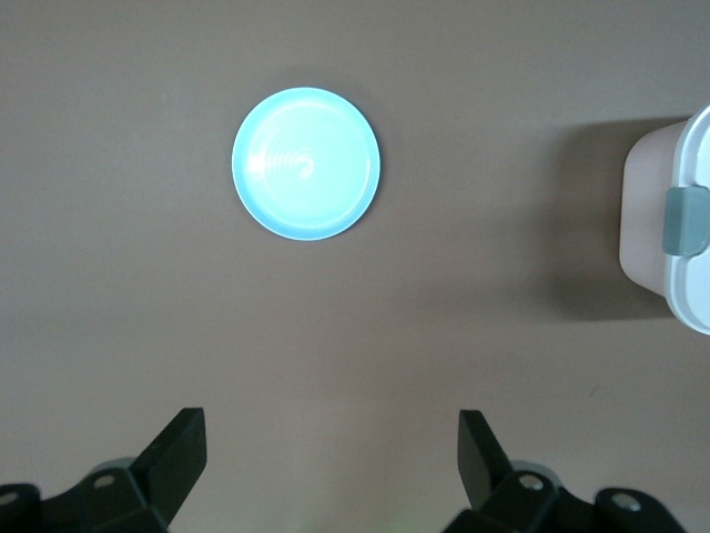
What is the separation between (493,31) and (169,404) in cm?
66.3

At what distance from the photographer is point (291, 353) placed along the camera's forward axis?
60.5 cm

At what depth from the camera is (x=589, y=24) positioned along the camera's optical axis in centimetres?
50.9

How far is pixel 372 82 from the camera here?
529 mm

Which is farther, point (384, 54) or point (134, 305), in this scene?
point (134, 305)

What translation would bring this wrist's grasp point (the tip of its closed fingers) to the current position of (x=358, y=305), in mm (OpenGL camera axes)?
(11, 15, -424)

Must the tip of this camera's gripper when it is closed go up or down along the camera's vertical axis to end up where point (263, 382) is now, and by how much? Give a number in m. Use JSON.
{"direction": "down", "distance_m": 0.097}

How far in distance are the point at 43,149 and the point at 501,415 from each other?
72.1cm

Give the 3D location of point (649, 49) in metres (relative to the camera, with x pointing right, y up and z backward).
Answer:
(0.350, 0.266, -0.513)

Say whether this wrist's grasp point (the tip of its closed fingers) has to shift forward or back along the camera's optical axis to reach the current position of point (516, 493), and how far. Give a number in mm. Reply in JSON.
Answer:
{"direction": "back", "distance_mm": 64}

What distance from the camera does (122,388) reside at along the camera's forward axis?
62.3cm

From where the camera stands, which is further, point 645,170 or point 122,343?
point 122,343

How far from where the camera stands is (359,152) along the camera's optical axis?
0.535m

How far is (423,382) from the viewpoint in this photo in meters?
0.608

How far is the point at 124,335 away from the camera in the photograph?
1.991 ft

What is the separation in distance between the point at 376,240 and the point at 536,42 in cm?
30.8

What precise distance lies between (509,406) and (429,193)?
0.324 m

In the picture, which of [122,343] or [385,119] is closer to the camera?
[385,119]

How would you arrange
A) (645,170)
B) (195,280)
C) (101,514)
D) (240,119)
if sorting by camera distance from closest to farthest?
(101,514) < (645,170) < (240,119) < (195,280)

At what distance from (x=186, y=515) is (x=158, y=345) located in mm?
282

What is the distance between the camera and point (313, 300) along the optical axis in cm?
58.8

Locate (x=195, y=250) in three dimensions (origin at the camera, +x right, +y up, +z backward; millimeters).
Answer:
(-219, 28, -578)

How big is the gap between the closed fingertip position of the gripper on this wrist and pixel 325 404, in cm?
47.5

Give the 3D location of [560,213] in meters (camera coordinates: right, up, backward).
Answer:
(0.263, 0.075, -0.555)

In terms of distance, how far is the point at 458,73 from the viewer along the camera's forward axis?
52.4cm

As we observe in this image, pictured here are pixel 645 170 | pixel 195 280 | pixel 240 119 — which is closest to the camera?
pixel 645 170

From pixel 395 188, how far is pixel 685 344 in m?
0.453
